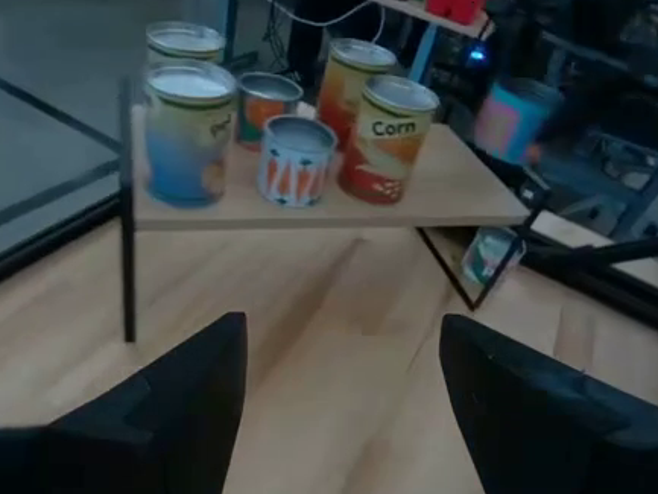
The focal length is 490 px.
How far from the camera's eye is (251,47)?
10.464 feet

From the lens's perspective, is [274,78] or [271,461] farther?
[274,78]

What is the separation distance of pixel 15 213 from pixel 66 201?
0.179 meters

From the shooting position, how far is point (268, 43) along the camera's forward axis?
319.3 centimetres

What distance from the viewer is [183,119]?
0.353 metres

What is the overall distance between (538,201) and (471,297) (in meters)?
0.164

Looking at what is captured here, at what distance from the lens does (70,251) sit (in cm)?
53.6

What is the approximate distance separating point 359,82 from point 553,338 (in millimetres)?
391

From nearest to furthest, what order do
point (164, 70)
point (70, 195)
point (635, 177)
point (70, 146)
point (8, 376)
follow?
point (164, 70), point (8, 376), point (70, 195), point (70, 146), point (635, 177)

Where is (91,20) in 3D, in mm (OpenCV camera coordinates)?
(-1603, -1530, 3254)

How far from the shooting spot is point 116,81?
106.29 inches

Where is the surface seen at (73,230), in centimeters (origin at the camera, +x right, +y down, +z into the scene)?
(-29.2, -1.9, 54.8)

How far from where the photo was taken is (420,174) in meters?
0.544

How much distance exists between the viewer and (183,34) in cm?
43.6

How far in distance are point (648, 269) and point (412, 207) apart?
510 mm

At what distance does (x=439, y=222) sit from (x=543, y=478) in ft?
1.408

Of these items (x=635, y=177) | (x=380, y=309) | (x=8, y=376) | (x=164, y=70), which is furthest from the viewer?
(x=635, y=177)

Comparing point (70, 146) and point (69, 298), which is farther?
point (70, 146)

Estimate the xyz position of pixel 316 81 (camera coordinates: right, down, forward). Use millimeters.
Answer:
(-77, -1005, 3000)

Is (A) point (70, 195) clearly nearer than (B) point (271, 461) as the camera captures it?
No

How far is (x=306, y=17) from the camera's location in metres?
2.606

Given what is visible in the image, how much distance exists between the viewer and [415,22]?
247.3 cm

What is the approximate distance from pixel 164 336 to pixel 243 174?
0.179m
